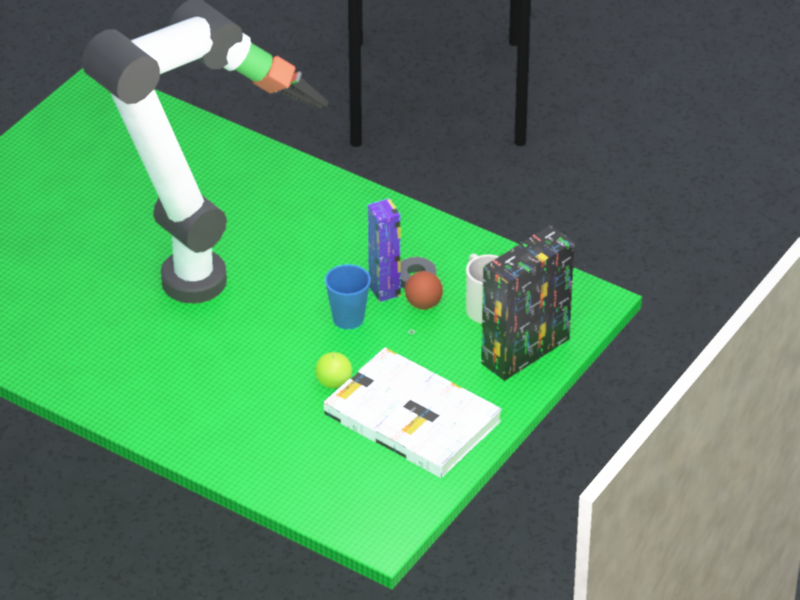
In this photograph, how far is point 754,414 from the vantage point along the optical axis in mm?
4697

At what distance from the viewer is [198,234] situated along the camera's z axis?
496.8 centimetres

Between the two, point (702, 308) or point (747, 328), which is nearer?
point (747, 328)

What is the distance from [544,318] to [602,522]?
2.332 feet

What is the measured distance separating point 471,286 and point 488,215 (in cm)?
159.4

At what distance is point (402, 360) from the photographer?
16.148 feet

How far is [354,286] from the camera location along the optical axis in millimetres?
5026

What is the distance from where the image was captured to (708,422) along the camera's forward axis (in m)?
4.509

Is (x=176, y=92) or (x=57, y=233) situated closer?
(x=57, y=233)

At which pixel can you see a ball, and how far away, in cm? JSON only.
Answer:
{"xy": [423, 290], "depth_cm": 500.9}

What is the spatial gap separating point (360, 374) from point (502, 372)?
0.239 metres

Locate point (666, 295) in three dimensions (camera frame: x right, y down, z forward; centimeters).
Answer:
(58.2, -1.0, 637.4)

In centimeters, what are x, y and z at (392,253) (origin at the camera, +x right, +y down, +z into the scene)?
(-1.3, -8.0, 500.5)

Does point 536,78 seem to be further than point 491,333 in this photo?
Yes

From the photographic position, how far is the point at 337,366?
15.995 feet

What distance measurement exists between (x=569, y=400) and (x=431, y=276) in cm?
117.7

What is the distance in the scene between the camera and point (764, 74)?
6.951 metres

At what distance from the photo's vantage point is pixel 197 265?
5038 mm
